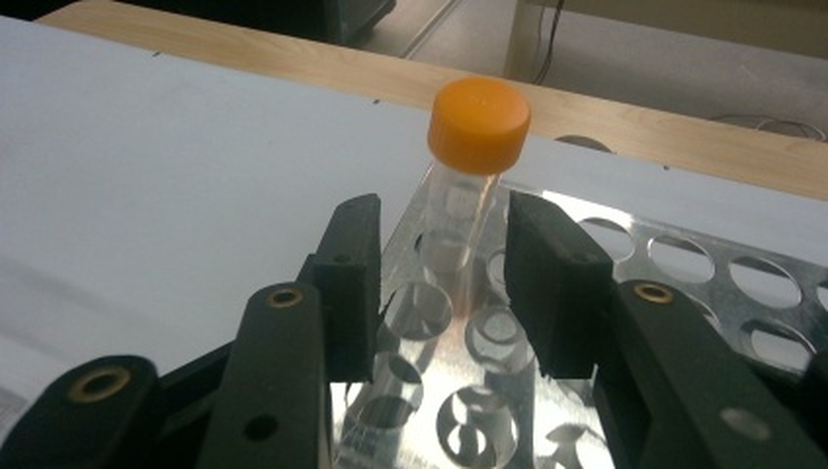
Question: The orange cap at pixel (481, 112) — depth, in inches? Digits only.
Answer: 3.5

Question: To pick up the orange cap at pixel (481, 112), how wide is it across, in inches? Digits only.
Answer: 0.8

